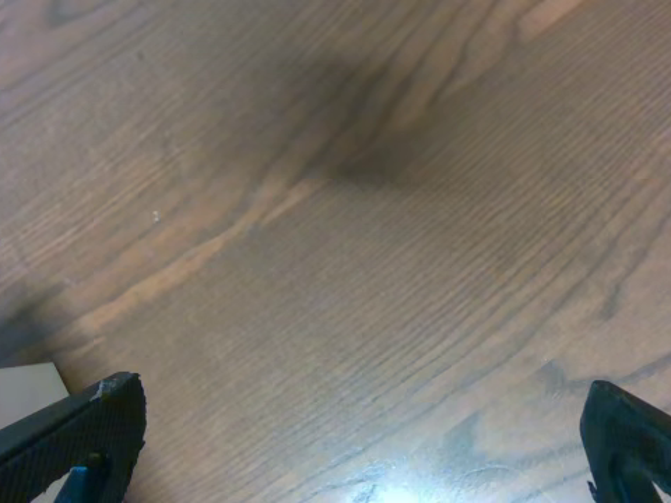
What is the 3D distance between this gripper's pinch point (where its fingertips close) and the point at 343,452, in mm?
218

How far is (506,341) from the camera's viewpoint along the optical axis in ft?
0.927

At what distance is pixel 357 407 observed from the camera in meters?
0.294

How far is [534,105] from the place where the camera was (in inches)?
11.82

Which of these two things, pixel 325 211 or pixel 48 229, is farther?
pixel 48 229

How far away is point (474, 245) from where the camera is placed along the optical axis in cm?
29.4

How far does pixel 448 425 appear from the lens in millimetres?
282

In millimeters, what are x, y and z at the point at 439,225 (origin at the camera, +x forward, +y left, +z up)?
(301, -70, 17)

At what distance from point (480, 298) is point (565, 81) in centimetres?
15.9

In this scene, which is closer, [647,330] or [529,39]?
[647,330]

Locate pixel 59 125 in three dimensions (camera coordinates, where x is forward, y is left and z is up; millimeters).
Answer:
(368, 218, 100)

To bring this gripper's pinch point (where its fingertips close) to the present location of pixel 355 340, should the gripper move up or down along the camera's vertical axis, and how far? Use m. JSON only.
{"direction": "down", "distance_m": 0.024}

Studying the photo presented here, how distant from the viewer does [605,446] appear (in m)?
0.082

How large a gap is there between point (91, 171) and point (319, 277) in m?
0.199

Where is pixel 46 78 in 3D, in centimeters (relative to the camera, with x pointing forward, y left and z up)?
(37.7, 23.4, 14.0)

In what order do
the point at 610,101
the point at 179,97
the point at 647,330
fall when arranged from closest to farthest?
the point at 647,330 → the point at 610,101 → the point at 179,97

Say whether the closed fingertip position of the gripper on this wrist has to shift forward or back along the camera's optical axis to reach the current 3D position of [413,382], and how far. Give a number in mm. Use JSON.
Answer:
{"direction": "forward", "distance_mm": 195}

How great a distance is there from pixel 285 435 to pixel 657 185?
290 millimetres

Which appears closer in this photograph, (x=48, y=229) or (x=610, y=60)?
(x=610, y=60)

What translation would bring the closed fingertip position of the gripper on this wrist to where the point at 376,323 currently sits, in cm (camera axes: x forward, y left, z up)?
(20.4, -2.3, -1.3)

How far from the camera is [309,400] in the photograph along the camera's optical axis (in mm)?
300

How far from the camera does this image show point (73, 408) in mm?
80

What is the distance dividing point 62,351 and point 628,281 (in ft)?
1.282

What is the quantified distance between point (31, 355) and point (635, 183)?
43.7cm

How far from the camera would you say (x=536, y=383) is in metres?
0.276

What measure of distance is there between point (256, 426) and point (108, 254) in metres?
0.167

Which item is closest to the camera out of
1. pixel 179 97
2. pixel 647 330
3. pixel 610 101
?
pixel 647 330
